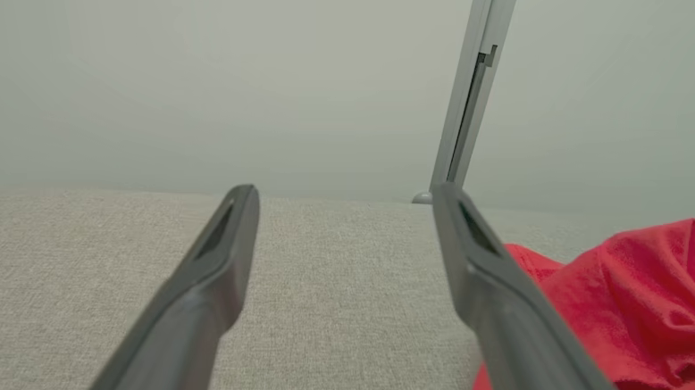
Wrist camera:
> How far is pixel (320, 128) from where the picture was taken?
67.9 centimeters or so.
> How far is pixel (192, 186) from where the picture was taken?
68.9 centimeters or so.
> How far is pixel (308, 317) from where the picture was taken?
27.8 centimeters or so.
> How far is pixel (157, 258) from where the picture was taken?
31.7 centimeters or so.
